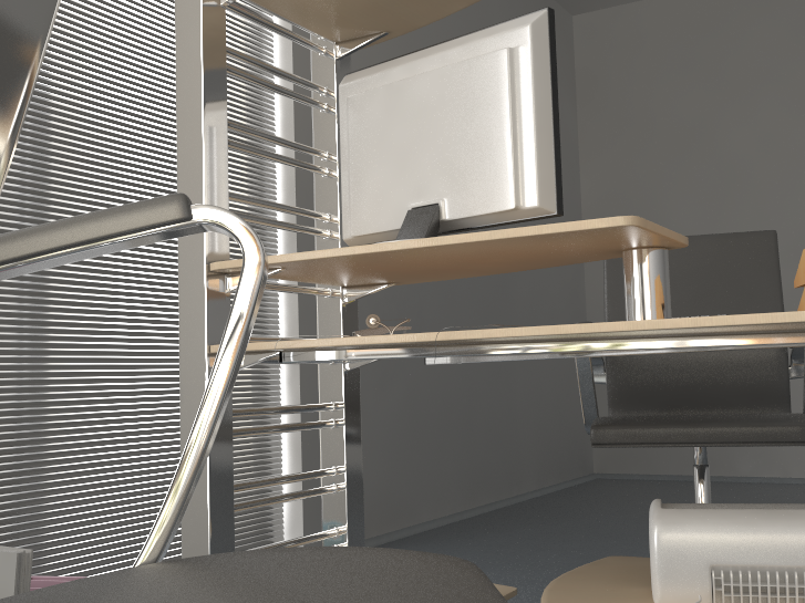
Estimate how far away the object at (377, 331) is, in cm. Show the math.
Opposite edges: (352, 333), (411, 328)
Actual span ≈ 13.3 cm
Span in pixels = sqrt((411 - 352)^2 + (333 - 328)^2) = 59 px
Focal length ≈ 980 px
Depth = focal length * actual span / span in pixels = 980 * 13.3 / 59 = 220.9 cm
